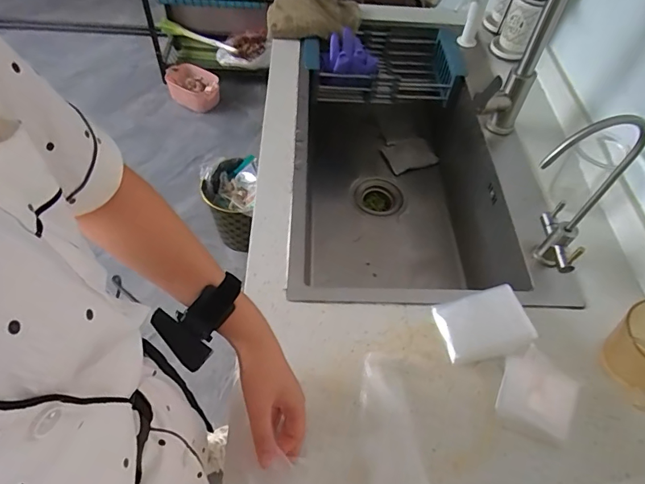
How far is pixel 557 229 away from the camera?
24.51 inches

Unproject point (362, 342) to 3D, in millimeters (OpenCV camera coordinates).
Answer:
(52, 131, 573)

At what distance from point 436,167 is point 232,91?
1309 mm

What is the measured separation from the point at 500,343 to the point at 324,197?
1.808ft

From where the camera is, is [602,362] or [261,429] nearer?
[261,429]

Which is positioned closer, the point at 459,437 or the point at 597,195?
the point at 459,437

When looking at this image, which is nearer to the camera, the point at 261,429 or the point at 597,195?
the point at 261,429

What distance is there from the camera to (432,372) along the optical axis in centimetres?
55.2

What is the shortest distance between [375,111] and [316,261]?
0.460 m

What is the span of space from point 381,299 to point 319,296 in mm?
86

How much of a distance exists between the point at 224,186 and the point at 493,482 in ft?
3.827

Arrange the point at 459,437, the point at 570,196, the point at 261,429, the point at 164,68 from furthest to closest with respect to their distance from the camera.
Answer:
the point at 164,68
the point at 570,196
the point at 459,437
the point at 261,429

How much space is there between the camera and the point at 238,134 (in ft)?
6.041

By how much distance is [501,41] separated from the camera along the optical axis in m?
0.969

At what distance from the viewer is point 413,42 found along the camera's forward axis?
3.510ft

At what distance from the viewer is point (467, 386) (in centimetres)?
54.1

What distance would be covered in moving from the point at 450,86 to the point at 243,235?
0.757 meters

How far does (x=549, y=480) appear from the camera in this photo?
0.487 metres

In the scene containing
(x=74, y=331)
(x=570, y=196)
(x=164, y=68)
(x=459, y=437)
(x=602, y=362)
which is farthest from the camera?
(x=164, y=68)

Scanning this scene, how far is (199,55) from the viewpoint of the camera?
84.58 inches

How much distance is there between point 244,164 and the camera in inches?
57.59

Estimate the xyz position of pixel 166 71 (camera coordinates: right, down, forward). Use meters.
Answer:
(-0.698, -0.765, 1.968)

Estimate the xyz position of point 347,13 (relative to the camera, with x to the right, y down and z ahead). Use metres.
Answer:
(0.060, -0.551, 1.058)
